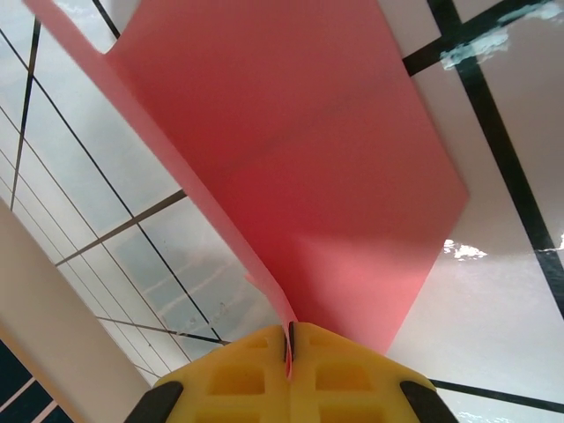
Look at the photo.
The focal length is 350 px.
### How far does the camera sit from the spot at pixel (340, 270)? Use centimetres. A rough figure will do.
Estimated at 12 centimetres.

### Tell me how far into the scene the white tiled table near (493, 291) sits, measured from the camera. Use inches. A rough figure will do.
Estimated at 3 inches.

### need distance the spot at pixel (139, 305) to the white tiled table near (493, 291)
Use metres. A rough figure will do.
~0.31 metres

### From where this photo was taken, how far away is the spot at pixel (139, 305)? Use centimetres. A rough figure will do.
Around 33 centimetres.

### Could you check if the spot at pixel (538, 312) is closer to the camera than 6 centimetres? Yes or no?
No.

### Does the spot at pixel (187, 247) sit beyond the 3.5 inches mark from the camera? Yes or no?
Yes.

